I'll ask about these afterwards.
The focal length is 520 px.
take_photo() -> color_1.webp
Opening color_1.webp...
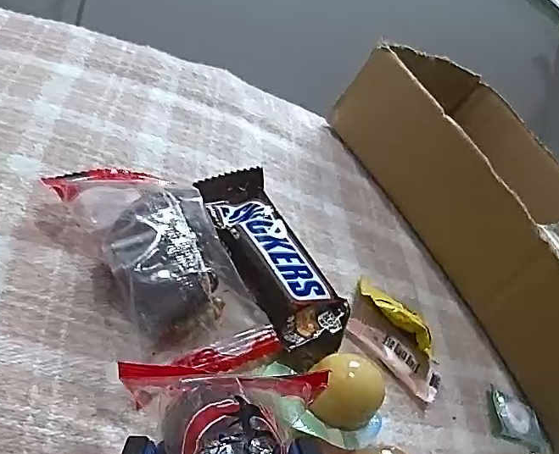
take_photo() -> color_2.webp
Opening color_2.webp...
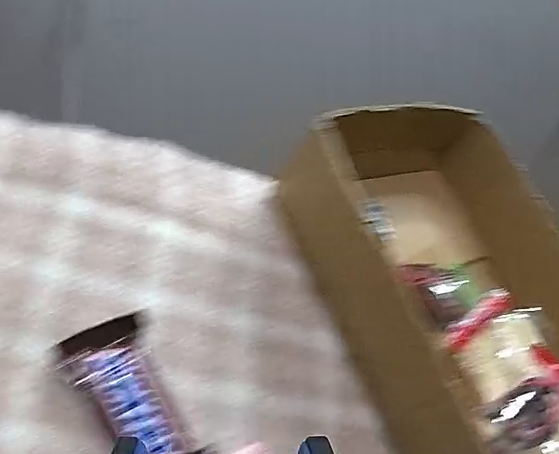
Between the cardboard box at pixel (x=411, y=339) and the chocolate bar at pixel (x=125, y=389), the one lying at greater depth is the cardboard box.
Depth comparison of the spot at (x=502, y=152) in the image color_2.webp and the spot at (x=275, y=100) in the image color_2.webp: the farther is the spot at (x=275, y=100) in the image color_2.webp.
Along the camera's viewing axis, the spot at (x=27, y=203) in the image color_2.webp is 23 cm out.
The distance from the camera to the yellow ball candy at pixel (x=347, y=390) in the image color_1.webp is 16 cm.
